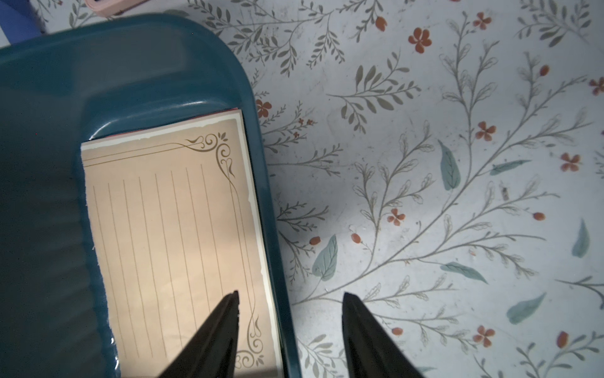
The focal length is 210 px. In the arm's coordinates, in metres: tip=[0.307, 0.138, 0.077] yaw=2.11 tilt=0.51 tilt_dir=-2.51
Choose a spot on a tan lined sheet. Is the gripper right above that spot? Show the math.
Tan lined sheet: at (176, 235)
Spot straight below the gripper: (298, 260)
Offset right in the picture ~ -0.090 m
Offset up in the picture ~ 0.018 m
Picture right, in the arm's axes = (cos(yaw), sin(yaw)) = (cos(2.11), sin(2.11)) = (-0.513, 0.858)
Picture up, in the arm's axes = (-sin(yaw), cos(yaw)) = (-0.858, -0.513)
Move = offset right * picture right + offset up * picture up = -0.090 * (-0.513, 0.858) + 0.018 * (-0.858, -0.513) = (0.031, -0.086) m
Target = tip + move = (0.307, 0.138) + (0.031, -0.086) = (0.338, 0.052) m
Length of the move = sqrt(0.031**2 + (-0.086)**2) = 0.091 m
Lined up (within 0.02 m)? 0.091 >= 0.02, so no
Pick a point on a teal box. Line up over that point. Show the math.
Teal box: at (131, 65)
Spot straight below the gripper: (298, 260)
Offset right in the picture ~ -0.103 m
Offset up in the picture ~ 0.119 m
Picture right, in the arm's axes = (cos(yaw), sin(yaw)) = (cos(2.11), sin(2.11)) = (-0.513, 0.858)
Picture up, in the arm's axes = (-sin(yaw), cos(yaw)) = (-0.858, -0.513)
Move = offset right * picture right + offset up * picture up = -0.103 * (-0.513, 0.858) + 0.119 * (-0.858, -0.513) = (-0.049, -0.149) m
Target = tip + move = (0.307, 0.138) + (-0.049, -0.149) = (0.258, -0.011) m
Length of the move = sqrt((-0.049)**2 + (-0.149)**2) = 0.157 m
Lined up to begin with (within 0.02 m)? 0.157 >= 0.02, so no
